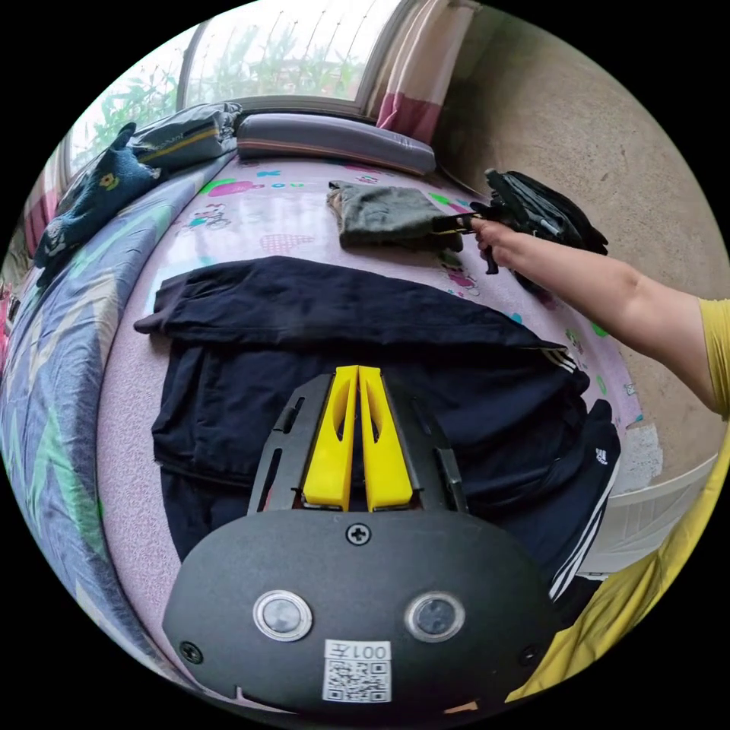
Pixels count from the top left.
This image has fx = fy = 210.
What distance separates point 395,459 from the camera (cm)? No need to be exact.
7 centimeters.
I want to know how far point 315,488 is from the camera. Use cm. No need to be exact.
6 centimeters.
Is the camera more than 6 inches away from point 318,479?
No.
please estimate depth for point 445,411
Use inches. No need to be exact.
11 inches.
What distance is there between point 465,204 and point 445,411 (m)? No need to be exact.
1.25 meters.
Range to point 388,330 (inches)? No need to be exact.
11 inches.
